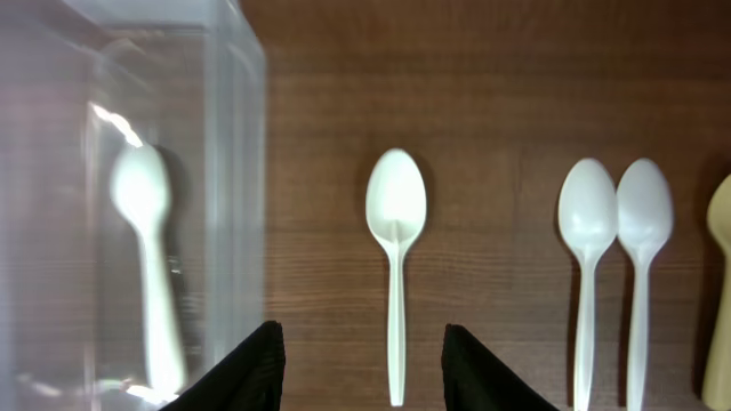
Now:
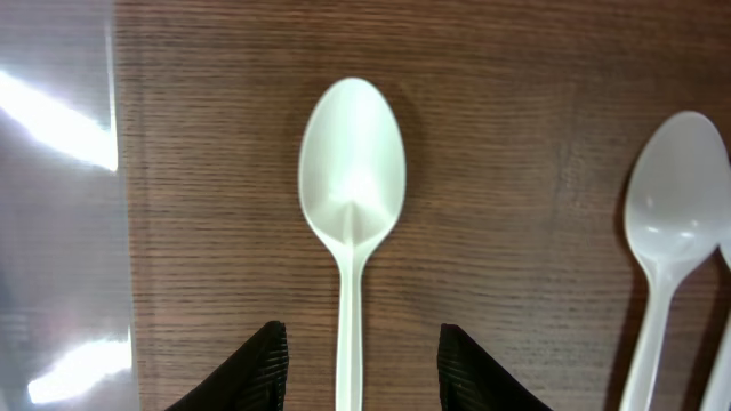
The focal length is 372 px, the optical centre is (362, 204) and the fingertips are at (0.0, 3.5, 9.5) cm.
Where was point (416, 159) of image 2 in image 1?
[431, 193]
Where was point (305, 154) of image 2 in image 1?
[370, 193]
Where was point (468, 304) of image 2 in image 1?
[469, 282]
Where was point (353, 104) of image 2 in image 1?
[395, 164]
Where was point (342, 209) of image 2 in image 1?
[390, 224]
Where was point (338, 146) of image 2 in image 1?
[388, 188]
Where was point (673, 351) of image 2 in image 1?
[605, 310]
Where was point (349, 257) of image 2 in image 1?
[396, 252]
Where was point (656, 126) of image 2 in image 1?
[570, 168]
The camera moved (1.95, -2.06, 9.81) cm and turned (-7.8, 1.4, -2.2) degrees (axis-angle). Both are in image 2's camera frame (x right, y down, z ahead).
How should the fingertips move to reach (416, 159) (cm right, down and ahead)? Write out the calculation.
Same point in image 1: (431, 193)
Lens distortion: small, but there's too little parallax to triangulate reliably
Depth ≈ 13.9 cm
Right of the camera = (x - centre x) * depth / focal length = (416 - 362) * 13.9 / 372 = 2.0 cm
Down from the camera = (y - centre y) * depth / focal length = (159 - 204) * 13.9 / 372 = -1.7 cm
From the fingertips = (right, down, depth) - fingertips = (2.0, -1.7, 13.9) - (0.0, 3.5, 9.5) = (2.0, -5.2, 4.4) cm
Between the fingers? no
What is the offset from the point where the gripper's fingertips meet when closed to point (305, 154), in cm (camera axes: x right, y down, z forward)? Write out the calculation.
Same point in image 1: (370, 193)
Lens distortion: small
Corrected for the turn = (370, 193) rotated by (7.8, -1.4, 2.2) degrees = (362, 142)
Shift in x = 362 - 305 = 57 px
Pixels from centre = 362 - 362 = 0 px
Depth = (focal length * move right - pixels from centre * move ahead) / shift = (372 * 1.95 - 0 * 9.81) / 57 = (725.4 - 0) / 57 = 725.4 / 57 = 12.7 cm
Right of the camera = (x - centre x) * depth / focal length = (305 - 362) * 12.7 / 372 = -1.9 cm
Down from the camera = (y - centre y) * depth / focal length = (154 - 204) * 12.7 / 372 = -1.7 cm
From the fingertips = (right, down, depth) - fingertips = (-1.9, -1.7, 12.7) - (0.0, 3.5, 9.5) = (-1.9, -5.2, 3.2) cm
Between the fingers? no
